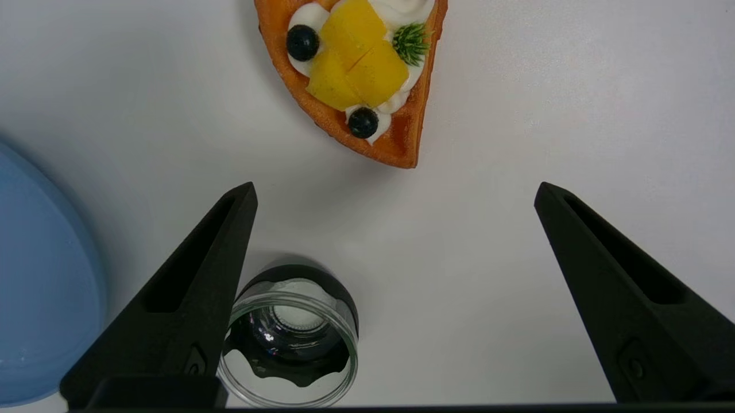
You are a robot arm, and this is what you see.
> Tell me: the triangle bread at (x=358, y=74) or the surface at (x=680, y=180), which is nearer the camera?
The triangle bread at (x=358, y=74).
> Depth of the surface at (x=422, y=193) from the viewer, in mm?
Around 212mm.
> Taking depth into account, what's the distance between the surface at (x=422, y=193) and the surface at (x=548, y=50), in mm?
Around 97mm.
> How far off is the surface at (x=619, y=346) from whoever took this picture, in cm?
Around 8.1cm.
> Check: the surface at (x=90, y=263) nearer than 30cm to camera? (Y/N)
Y.
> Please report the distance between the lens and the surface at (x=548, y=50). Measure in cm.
Around 18.5cm.
